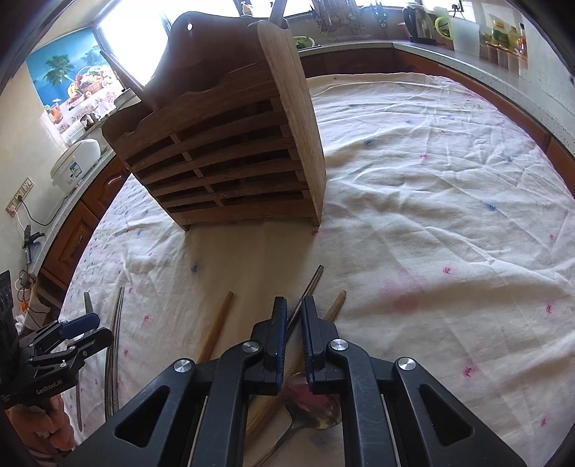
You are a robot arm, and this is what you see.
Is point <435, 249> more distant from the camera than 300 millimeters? No
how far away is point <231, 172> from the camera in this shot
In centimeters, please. Point <231, 172> appears at a camera distance of 13.4 centimeters.
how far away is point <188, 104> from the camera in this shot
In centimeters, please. Seen from the camera, point <188, 104> lies at a depth of 9.3 centimeters.
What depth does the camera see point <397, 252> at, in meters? Point <397, 252> lies at roughly 0.130 meters from the camera.
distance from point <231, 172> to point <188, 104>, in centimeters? In the real scene, point <231, 172> and point <188, 104> are separated by 5.4 centimeters, point to point.
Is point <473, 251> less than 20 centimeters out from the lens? Yes
